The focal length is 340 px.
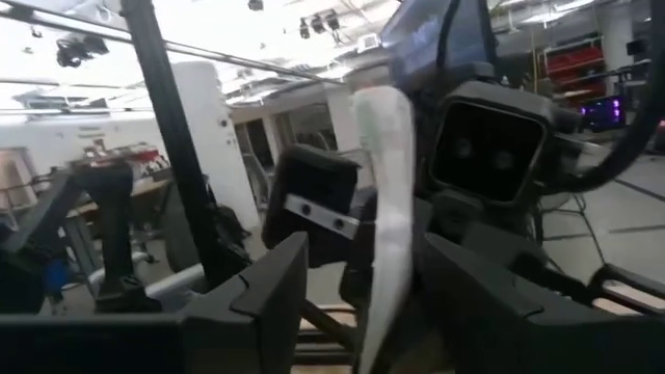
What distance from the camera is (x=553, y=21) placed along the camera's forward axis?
448.6cm

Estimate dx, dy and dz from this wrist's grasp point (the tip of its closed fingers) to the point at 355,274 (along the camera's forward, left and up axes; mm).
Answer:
(50, 0, -22)

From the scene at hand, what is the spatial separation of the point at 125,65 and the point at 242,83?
1390 mm

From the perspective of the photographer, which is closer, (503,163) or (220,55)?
(503,163)

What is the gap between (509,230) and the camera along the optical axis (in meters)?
0.156

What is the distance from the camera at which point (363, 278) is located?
157 mm

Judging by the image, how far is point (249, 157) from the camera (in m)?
4.042

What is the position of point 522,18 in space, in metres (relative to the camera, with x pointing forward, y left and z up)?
(4.504, -2.537, 2.290)

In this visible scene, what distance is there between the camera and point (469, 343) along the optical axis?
0.077 metres

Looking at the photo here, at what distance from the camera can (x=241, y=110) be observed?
4.650 m

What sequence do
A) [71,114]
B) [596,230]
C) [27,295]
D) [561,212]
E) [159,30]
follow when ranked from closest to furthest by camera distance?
[27,295] < [159,30] < [596,230] < [561,212] < [71,114]

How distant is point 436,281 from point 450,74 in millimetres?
169

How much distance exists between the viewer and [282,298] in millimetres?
74

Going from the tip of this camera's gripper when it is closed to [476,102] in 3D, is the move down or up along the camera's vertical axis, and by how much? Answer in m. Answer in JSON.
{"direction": "up", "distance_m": 0.056}

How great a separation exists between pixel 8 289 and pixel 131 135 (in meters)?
4.725

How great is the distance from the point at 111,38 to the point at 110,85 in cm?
106.6

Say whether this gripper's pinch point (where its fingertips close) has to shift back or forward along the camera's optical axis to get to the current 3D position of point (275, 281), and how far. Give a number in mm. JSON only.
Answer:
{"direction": "back", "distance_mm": 37}

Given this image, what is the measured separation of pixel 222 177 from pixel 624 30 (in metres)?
5.487

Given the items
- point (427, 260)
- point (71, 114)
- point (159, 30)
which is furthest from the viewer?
point (71, 114)

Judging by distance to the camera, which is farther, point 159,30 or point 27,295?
point 159,30

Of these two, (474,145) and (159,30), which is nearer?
(474,145)

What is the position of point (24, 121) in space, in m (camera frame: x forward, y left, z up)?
(3.850, 3.566, 0.772)

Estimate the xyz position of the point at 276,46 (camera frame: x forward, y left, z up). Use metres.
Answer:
(4.499, 0.762, 1.897)

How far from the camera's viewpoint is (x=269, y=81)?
184.41 inches

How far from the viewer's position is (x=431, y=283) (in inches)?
3.81

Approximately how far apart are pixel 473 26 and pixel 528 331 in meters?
0.706

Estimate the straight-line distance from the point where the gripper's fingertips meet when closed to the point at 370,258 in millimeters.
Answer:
48
